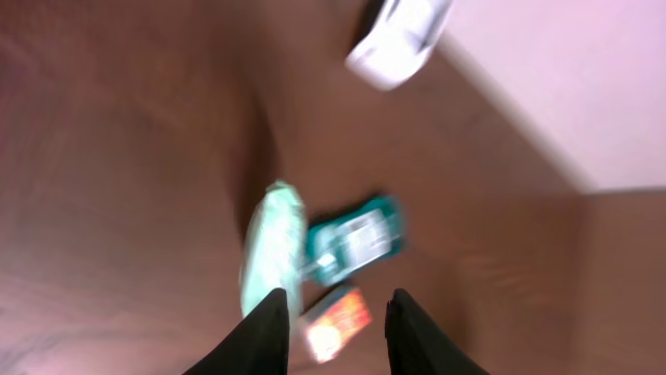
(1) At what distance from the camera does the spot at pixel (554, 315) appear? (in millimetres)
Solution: Roughly 733 millimetres.
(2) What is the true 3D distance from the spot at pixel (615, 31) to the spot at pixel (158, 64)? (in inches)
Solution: Around 23.2 inches.
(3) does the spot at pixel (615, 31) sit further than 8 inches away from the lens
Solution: Yes
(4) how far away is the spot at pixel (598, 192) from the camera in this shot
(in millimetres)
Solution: Around 887 millimetres.
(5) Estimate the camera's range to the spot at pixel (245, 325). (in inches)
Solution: Depth: 2.8 inches.
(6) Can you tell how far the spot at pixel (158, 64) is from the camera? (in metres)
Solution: I'd say 0.323 metres.
